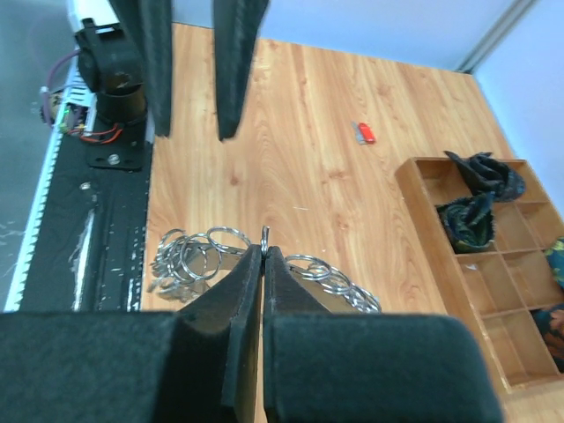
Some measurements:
**Find how much deeper the spot at (502,228) is than the spot at (543,358) in this image. Answer in mm.**
136

**distance camera the spot at (539,253)
Answer in mm.**
528

**Find the depth of the spot at (381,272). Answer in mm.**
492

**What distance separates the spot at (358,122) from the camera in mm?**
635

**Measure the spot at (502,228) to the spot at (539,253), straight line. Answer in mm.**
69

